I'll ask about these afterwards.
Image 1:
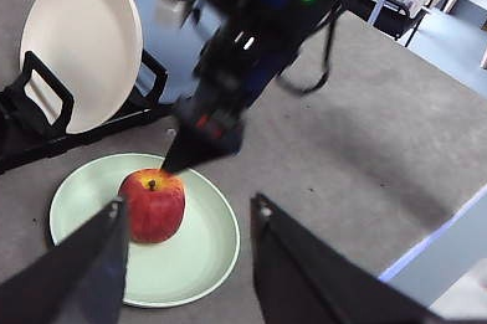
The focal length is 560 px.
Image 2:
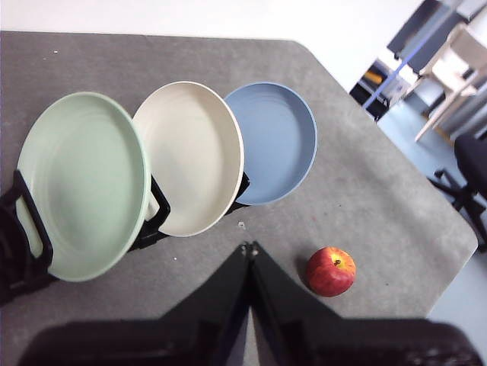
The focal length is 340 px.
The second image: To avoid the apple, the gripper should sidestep left.
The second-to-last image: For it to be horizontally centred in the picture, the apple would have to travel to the right.
